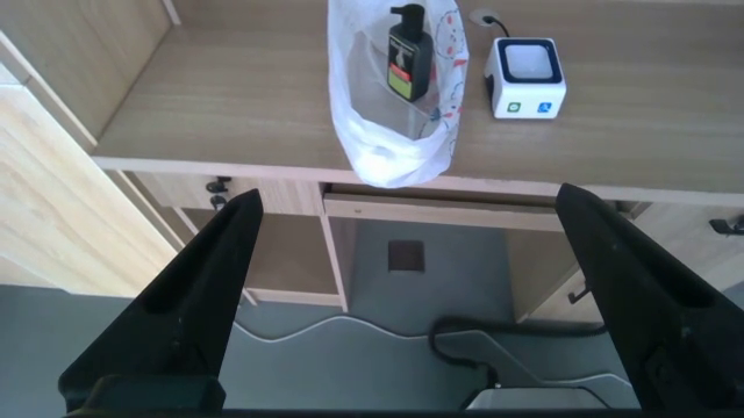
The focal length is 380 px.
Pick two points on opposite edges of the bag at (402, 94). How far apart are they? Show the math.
True size ≈ 17.3 cm
Opposite edges: (330, 94), (463, 94)
Size in pixels = 463 - 330 = 133 px
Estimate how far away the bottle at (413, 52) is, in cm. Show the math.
True size ≈ 6.2 cm
Opposite edges: (388, 51), (431, 53)
Size in pixels = √((431 - 388)² + (53 - 51)²) = 43 px
Depth = focal length × true size / size in pixels = 380 × 6.2 / 43 = 54.8 cm
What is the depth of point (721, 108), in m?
0.583
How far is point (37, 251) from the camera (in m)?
0.861
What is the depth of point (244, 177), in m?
0.534
